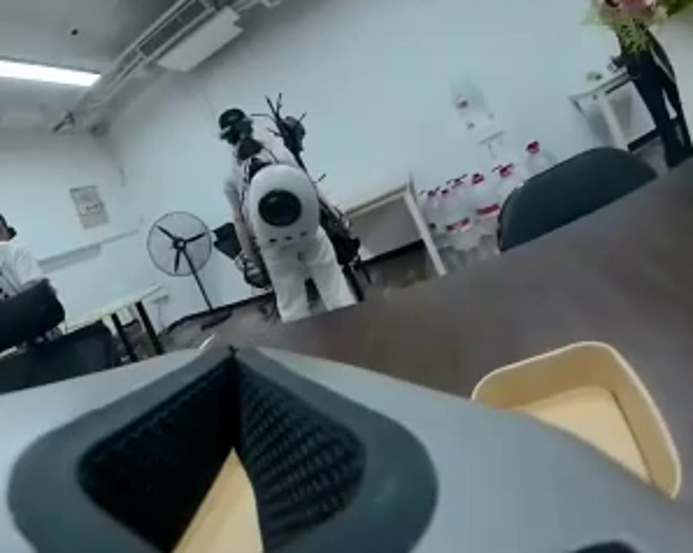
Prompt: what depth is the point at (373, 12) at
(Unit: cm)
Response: 265.1 centimeters.

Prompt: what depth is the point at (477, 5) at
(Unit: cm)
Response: 247.7 centimeters.

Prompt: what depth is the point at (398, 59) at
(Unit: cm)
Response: 276.3 centimeters.

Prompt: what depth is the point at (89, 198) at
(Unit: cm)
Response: 330.6 centimeters.

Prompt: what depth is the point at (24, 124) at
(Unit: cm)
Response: 241.6 centimeters.

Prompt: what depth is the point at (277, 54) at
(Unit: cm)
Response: 292.5 centimeters.

